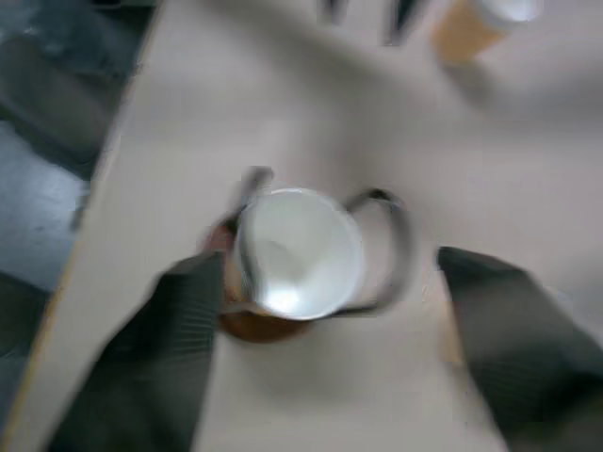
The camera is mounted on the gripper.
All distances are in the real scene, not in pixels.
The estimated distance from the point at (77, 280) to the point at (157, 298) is 9 in.
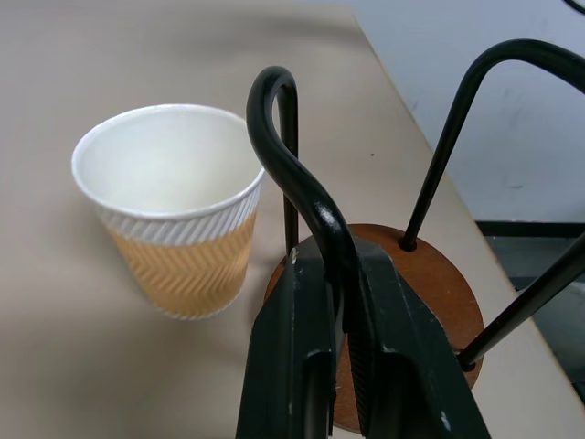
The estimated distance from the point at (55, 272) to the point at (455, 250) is 10 in.
